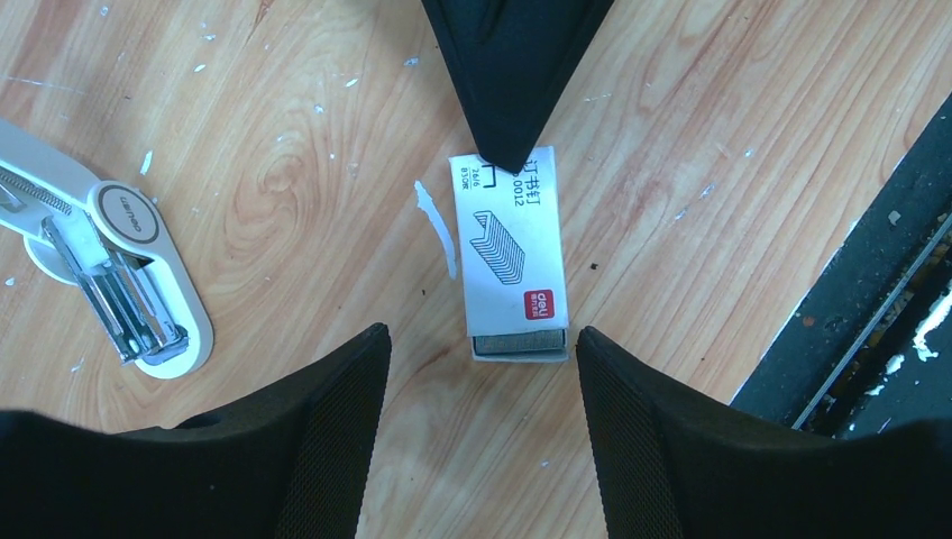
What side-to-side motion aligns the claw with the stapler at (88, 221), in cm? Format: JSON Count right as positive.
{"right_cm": -12.3}
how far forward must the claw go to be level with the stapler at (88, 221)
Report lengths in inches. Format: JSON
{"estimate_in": 0.9}
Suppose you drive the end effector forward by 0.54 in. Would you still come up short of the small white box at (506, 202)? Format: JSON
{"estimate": true}
